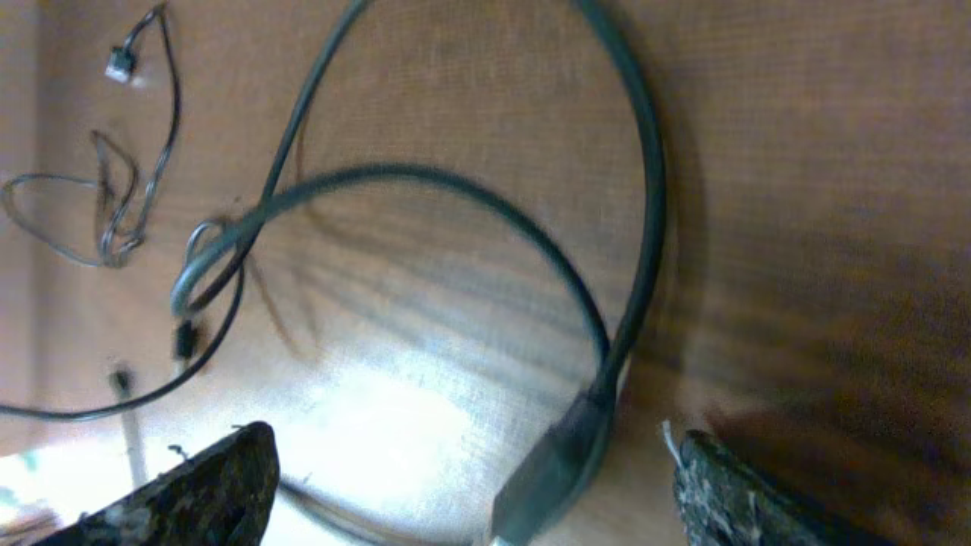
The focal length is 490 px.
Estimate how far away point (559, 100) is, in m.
0.12
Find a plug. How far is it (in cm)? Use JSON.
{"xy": [551, 478], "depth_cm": 11.7}
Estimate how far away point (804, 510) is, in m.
0.06
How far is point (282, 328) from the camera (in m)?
0.21
